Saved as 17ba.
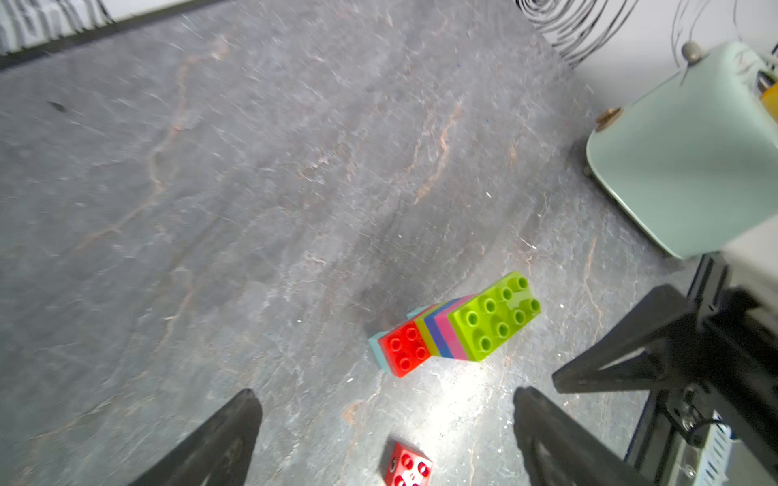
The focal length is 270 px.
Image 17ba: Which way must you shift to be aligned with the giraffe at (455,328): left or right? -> right
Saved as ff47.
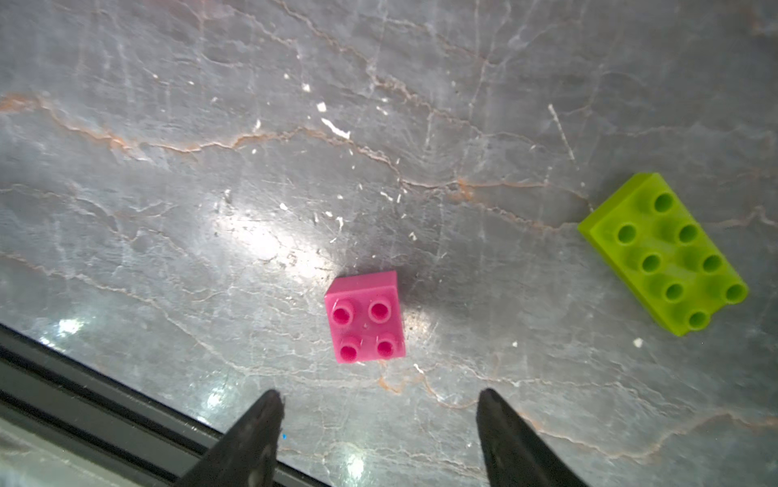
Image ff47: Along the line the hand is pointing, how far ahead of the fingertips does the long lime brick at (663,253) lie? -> around 1.4 inches
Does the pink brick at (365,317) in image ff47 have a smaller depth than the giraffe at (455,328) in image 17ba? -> yes
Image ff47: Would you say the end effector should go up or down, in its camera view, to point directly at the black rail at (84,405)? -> down
